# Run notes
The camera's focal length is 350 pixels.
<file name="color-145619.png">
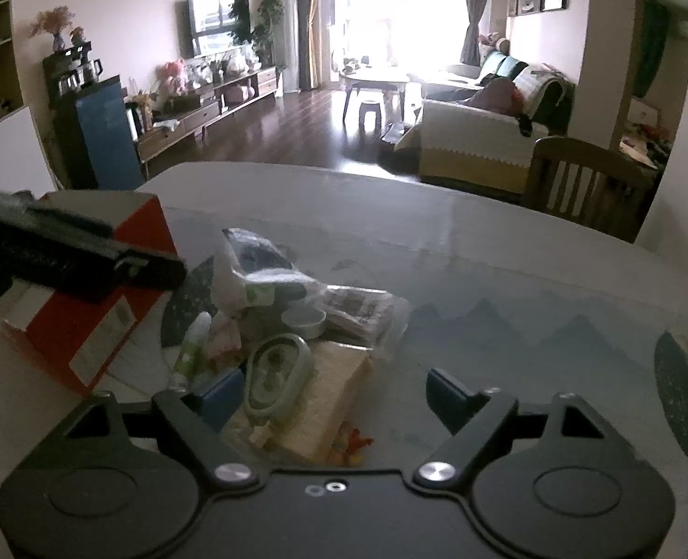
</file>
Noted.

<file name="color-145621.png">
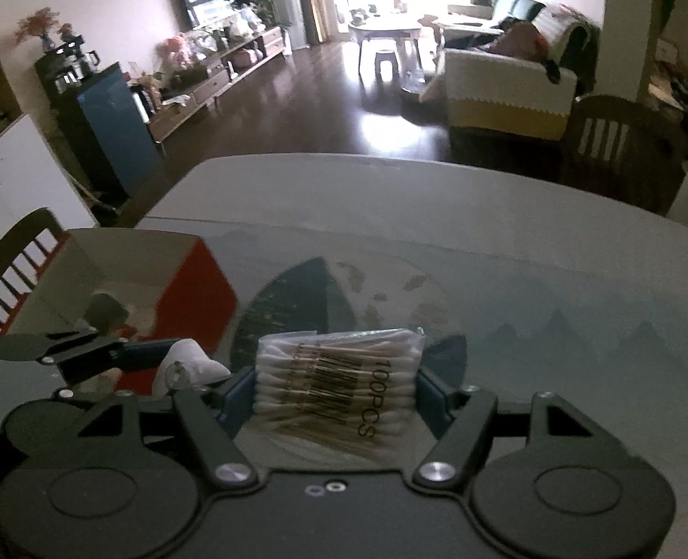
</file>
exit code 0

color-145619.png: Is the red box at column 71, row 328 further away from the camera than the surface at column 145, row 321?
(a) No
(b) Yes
a
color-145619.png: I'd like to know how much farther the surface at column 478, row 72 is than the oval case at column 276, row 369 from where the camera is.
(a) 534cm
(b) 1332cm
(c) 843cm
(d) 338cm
d
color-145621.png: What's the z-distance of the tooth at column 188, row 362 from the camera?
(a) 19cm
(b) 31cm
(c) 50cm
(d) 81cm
a
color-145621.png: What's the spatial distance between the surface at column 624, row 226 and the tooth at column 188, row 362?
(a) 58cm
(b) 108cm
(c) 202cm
a
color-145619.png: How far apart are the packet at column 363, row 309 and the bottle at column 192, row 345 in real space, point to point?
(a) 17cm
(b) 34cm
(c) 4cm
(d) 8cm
a
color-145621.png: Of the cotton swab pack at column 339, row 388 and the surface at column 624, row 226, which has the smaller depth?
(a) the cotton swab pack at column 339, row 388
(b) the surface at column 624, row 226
a
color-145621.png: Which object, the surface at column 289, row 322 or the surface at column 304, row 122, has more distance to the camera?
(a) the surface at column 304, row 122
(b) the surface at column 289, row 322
a
